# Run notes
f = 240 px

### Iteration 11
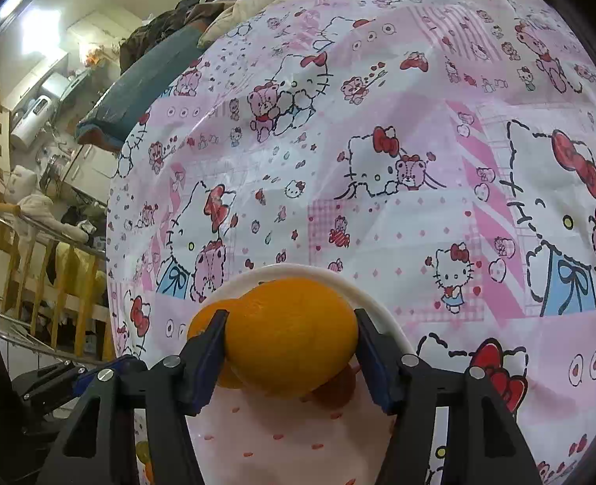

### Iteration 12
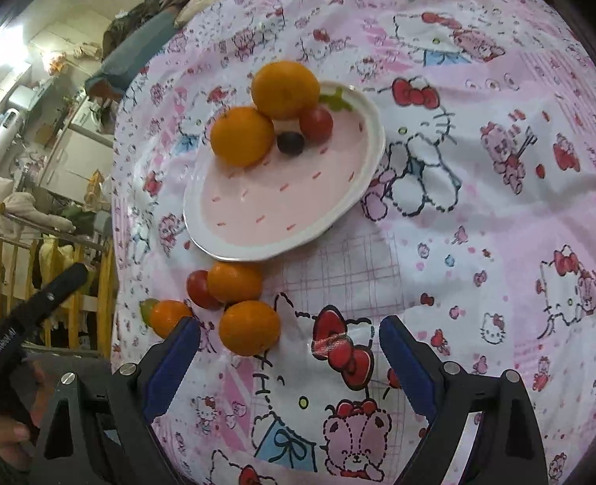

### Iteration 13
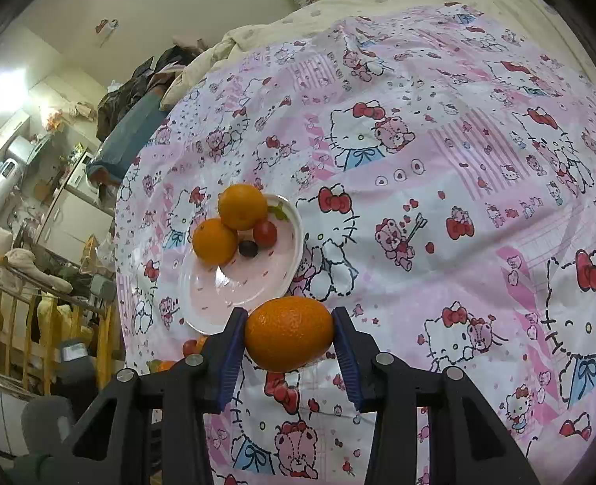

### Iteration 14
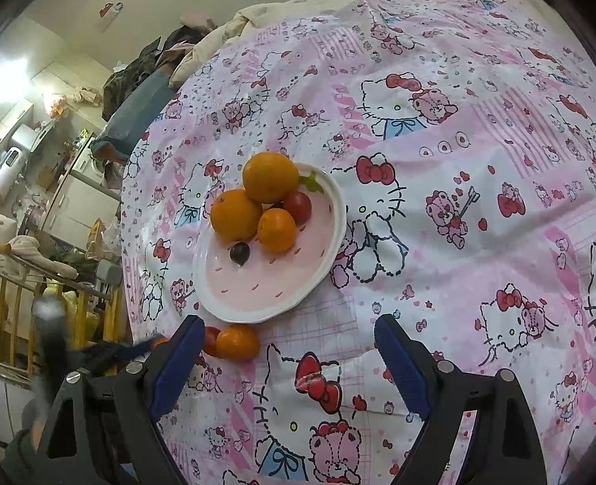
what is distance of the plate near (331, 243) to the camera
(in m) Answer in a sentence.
The distance from the camera to the plate near (331, 243) comes out to 0.215 m.
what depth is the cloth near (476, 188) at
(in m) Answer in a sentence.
Relative to the camera, the cloth near (476, 188) sits at a depth of 0.164 m.
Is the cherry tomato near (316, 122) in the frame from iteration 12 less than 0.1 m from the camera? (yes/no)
No.
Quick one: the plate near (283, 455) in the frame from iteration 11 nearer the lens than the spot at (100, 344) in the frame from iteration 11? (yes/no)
Yes.
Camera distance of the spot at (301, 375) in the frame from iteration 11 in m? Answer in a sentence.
The camera is separated from the spot at (301, 375) in the frame from iteration 11 by 0.083 m.
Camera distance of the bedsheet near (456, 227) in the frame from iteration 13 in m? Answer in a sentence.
Along the camera's viewing axis, the bedsheet near (456, 227) in the frame from iteration 13 is 0.189 m out.
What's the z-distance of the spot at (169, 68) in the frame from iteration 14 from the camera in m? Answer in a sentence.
The camera sees the spot at (169, 68) in the frame from iteration 14 at a depth of 0.621 m.
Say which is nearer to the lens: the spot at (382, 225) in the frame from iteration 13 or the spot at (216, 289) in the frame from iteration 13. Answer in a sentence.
The nearer to the camera, of the spot at (382, 225) in the frame from iteration 13 and the spot at (216, 289) in the frame from iteration 13, is the spot at (382, 225) in the frame from iteration 13.
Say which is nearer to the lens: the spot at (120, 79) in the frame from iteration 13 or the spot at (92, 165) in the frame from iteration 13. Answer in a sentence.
Between the spot at (92, 165) in the frame from iteration 13 and the spot at (120, 79) in the frame from iteration 13, the nearer to the camera turns out to be the spot at (92, 165) in the frame from iteration 13.
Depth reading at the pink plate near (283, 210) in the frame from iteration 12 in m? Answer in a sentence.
Along the camera's viewing axis, the pink plate near (283, 210) in the frame from iteration 12 is 0.198 m out.
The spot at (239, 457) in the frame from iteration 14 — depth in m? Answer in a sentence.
The picture puts the spot at (239, 457) in the frame from iteration 14 at a depth of 0.168 m.
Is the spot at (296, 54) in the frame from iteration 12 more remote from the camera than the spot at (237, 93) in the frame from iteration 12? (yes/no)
No.
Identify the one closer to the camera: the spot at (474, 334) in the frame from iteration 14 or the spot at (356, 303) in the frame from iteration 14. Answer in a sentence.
Checking the spot at (474, 334) in the frame from iteration 14 against the spot at (356, 303) in the frame from iteration 14, the one with less depth is the spot at (474, 334) in the frame from iteration 14.
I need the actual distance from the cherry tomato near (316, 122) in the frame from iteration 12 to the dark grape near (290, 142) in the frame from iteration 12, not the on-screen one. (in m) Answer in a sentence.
The actual distance between the cherry tomato near (316, 122) in the frame from iteration 12 and the dark grape near (290, 142) in the frame from iteration 12 is close to 0.030 m.
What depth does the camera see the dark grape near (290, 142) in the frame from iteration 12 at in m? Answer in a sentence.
The dark grape near (290, 142) in the frame from iteration 12 lies at roughly 0.204 m from the camera.
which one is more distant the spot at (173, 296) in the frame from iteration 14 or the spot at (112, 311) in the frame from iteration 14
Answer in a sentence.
Between the spot at (173, 296) in the frame from iteration 14 and the spot at (112, 311) in the frame from iteration 14, the object deeper in the scene is the spot at (112, 311) in the frame from iteration 14.
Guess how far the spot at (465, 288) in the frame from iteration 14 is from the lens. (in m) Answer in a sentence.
Measured from the camera, the spot at (465, 288) in the frame from iteration 14 is 0.156 m away.
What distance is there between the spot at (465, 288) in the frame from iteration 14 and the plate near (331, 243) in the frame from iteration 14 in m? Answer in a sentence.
A string stretched from the spot at (465, 288) in the frame from iteration 14 to the plate near (331, 243) in the frame from iteration 14 would measure 0.124 m.
